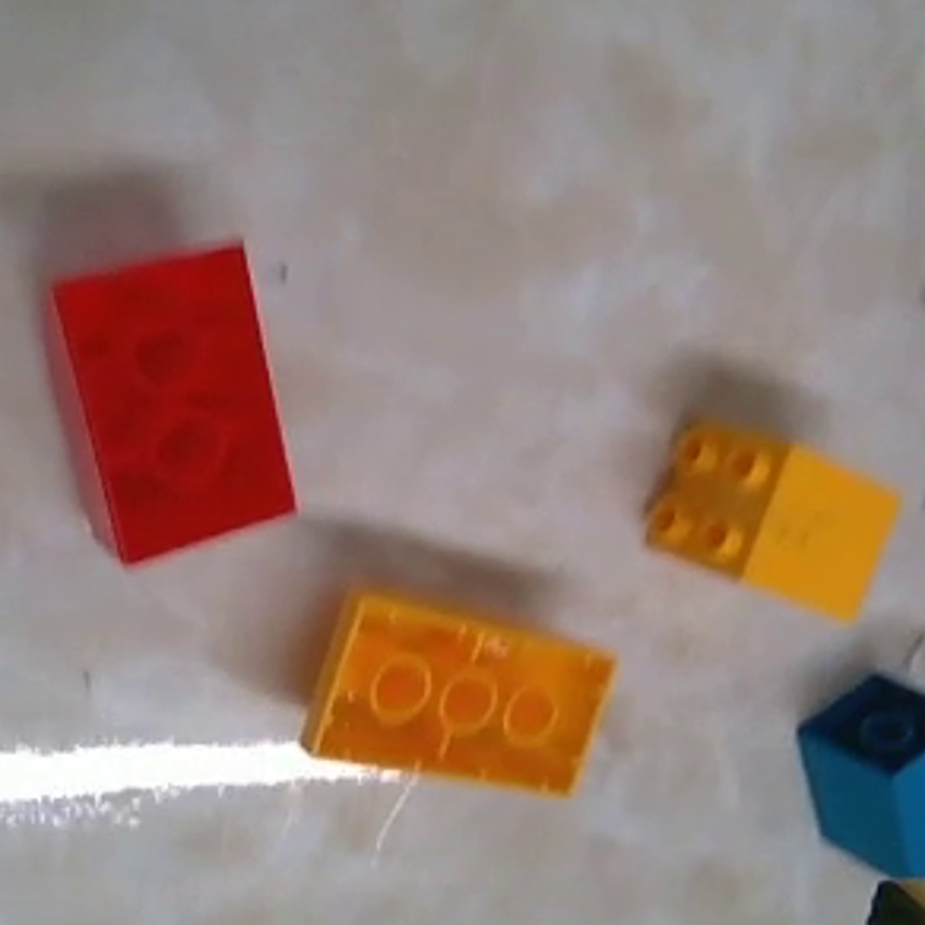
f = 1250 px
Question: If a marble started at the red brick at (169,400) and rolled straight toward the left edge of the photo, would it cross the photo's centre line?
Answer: No.

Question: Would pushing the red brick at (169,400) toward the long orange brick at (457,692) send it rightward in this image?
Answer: Yes.

